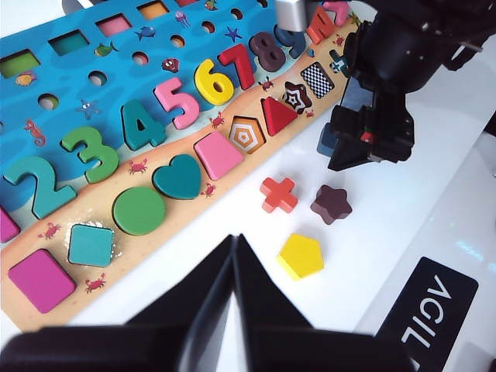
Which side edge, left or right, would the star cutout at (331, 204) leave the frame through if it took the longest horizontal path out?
left
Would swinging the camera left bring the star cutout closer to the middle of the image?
no
